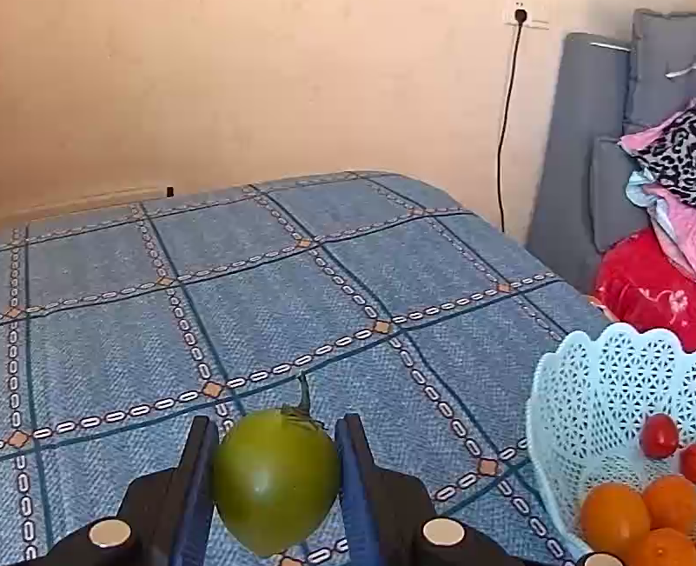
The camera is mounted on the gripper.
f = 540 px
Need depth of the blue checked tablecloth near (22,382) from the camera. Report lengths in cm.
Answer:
about 29.8 centimeters
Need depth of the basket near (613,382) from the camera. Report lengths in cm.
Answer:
about 31.8 centimeters
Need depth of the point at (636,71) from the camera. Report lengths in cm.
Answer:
about 133.3 centimeters
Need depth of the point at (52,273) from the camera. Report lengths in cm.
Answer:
about 40.9 centimeters
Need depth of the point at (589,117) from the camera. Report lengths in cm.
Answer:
about 142.7 centimeters
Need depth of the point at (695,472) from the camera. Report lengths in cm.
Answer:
about 27.1 centimeters
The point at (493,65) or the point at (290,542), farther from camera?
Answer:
the point at (493,65)
